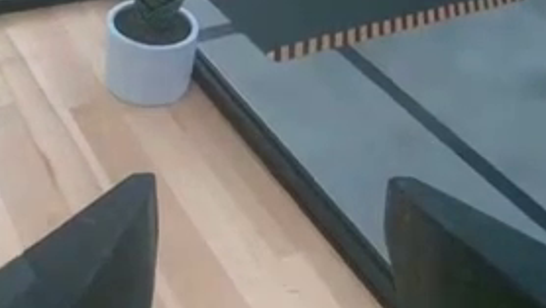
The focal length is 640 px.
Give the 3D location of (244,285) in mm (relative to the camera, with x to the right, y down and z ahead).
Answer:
(-25, 105, 525)

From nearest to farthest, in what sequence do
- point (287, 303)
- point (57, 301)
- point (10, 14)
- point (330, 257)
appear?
1. point (57, 301)
2. point (287, 303)
3. point (330, 257)
4. point (10, 14)

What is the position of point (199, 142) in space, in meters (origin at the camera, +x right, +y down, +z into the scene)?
(-0.075, -0.013, 0.638)

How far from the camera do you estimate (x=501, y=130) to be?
230.8 centimetres

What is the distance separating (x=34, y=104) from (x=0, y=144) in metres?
0.06

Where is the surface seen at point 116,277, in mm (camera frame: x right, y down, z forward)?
(-20, 16, 82)

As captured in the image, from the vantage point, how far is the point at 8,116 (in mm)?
609

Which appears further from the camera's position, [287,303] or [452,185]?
[452,185]

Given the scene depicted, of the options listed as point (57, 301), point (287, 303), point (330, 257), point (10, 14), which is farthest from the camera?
point (10, 14)

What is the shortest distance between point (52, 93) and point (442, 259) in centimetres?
61.8

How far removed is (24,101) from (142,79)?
12.3 cm

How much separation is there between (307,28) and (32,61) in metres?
1.96

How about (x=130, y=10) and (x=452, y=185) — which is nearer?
(x=130, y=10)

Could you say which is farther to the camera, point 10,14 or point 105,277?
point 10,14

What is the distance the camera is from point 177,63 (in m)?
0.65

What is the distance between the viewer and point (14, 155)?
57.4 centimetres

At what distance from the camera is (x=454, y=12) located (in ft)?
9.47

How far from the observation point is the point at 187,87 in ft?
2.26

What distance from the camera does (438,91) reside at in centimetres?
240.7

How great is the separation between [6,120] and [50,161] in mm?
73

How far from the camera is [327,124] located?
214.0cm

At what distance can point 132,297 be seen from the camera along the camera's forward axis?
91 mm
